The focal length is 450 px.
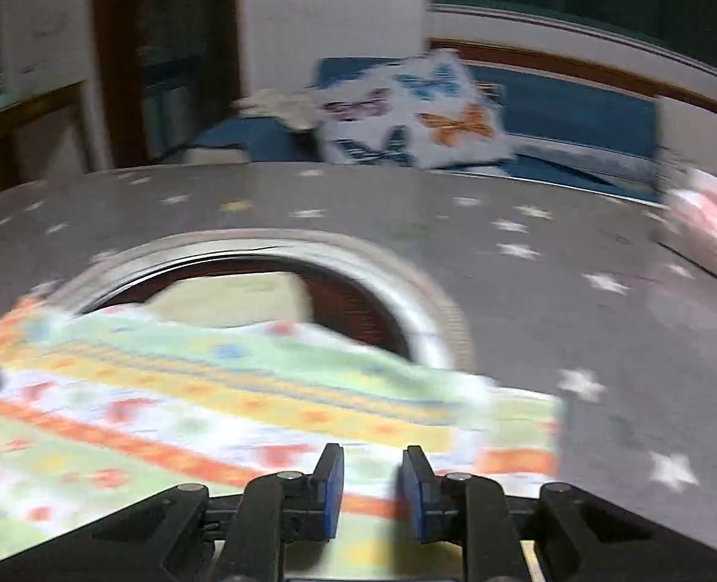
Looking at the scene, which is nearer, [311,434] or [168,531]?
[168,531]

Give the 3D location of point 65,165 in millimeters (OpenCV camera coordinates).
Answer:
(-1740, -802, 2239)

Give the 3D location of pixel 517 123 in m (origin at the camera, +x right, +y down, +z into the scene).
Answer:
(0.611, -0.671, 1.625)

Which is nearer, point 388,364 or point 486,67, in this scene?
point 388,364

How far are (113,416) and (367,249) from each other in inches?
8.51

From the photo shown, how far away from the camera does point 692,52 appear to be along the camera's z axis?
186.4 cm

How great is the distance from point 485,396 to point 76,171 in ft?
9.18

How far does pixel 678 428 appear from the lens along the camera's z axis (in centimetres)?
18.5

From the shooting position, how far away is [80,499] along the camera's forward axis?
14.4 centimetres

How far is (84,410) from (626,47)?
2631 mm

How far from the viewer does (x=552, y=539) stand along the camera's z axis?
0.07m

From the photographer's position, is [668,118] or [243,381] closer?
[243,381]

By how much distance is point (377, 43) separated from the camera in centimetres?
172.5

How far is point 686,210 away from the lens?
1.101ft

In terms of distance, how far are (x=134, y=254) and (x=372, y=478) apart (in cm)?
29.6

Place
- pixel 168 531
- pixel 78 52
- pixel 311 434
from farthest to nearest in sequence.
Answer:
pixel 78 52 > pixel 311 434 > pixel 168 531

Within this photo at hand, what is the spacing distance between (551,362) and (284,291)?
16.9cm

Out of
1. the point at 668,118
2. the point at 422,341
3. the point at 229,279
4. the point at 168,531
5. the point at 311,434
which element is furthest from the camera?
the point at 668,118

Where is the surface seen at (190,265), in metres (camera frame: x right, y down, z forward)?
(-0.128, -0.022, 0.331)

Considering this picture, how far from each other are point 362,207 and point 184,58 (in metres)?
3.75

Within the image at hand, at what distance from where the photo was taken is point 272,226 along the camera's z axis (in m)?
0.38

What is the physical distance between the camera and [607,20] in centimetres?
196.2

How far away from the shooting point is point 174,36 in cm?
324.3
